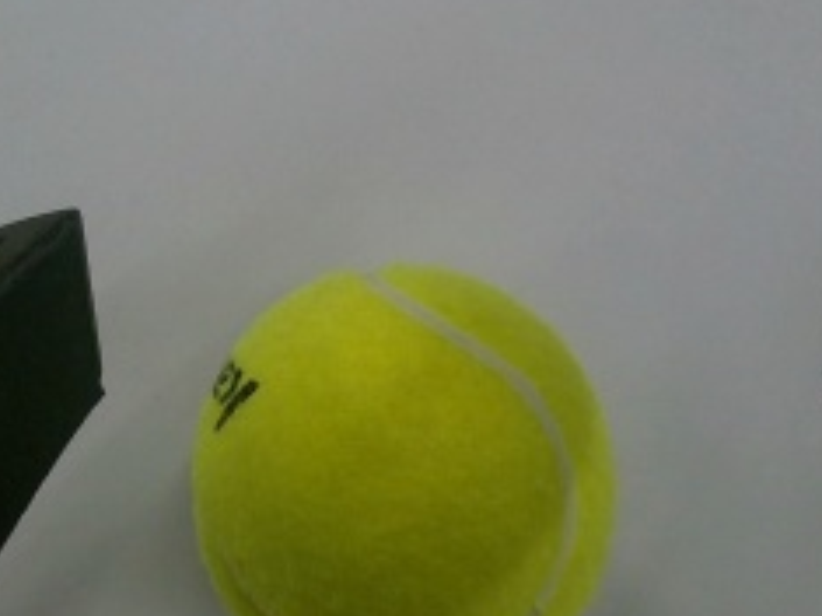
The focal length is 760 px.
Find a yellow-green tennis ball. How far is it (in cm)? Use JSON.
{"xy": [404, 470], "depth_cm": 9.3}
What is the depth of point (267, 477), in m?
0.097
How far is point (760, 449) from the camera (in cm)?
17.9
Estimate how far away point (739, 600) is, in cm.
16.5
